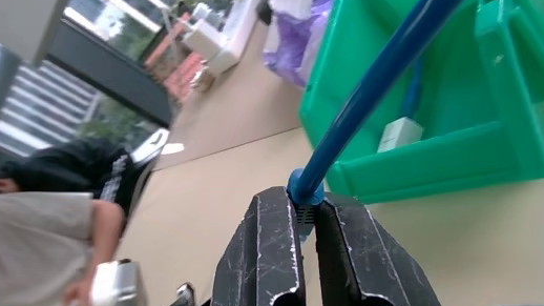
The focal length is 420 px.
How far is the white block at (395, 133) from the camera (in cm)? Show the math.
True size ≈ 2.6 cm
Endpoints: (382, 138), (420, 126)
Size in the image = √((420 - 382)² + (138 - 126)²) = 40 px
Depth = focal length · true size / size in the image = 420 · 2.6 / 40 = 27.3 cm
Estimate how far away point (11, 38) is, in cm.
113.5
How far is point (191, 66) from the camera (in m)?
0.87
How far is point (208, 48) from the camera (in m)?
0.66
